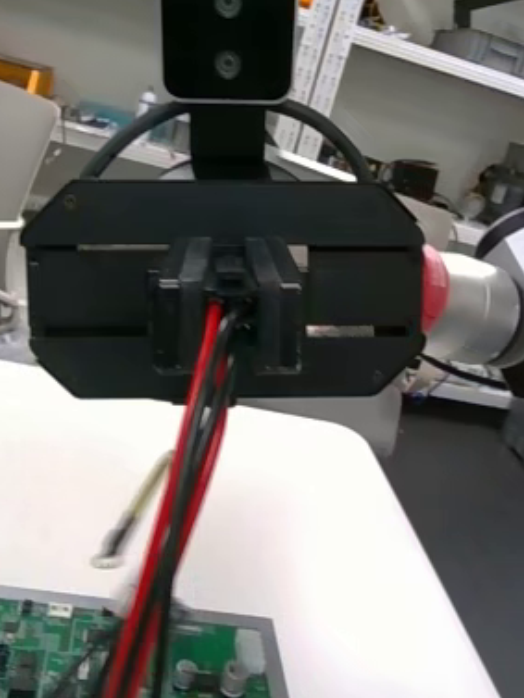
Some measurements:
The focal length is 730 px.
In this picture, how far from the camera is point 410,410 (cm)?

314.3 centimeters.

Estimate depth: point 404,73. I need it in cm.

291.0 centimeters.

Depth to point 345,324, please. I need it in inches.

8.5 inches.

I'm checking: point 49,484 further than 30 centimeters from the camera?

Yes.

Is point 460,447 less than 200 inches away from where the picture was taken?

Yes.

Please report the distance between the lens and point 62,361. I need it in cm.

21.3 centimeters.

